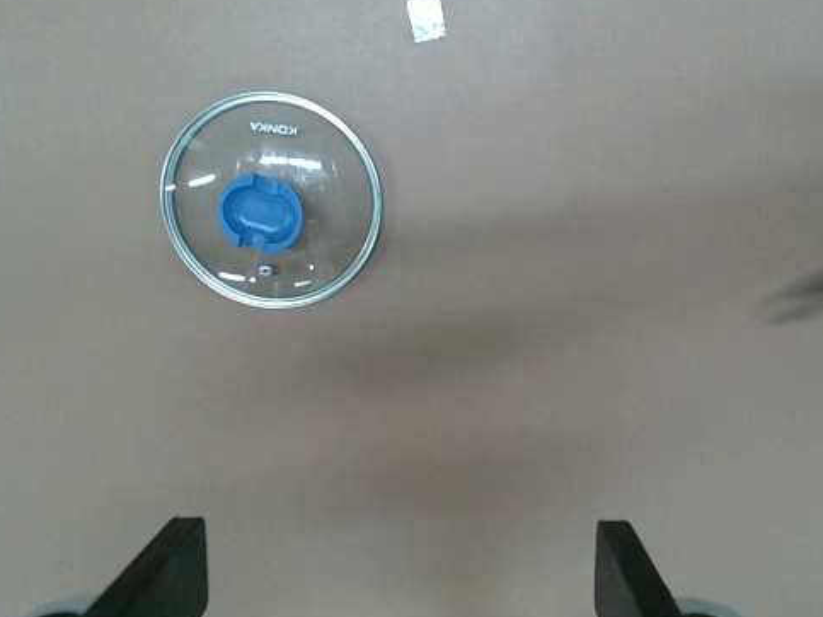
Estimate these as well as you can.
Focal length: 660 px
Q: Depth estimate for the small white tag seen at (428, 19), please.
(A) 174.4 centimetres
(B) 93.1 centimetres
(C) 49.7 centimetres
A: C
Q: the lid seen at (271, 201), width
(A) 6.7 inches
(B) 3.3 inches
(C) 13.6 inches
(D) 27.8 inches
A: A
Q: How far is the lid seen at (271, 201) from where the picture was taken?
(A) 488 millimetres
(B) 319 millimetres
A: A
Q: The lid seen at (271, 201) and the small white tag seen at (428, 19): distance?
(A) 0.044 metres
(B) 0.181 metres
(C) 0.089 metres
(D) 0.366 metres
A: B
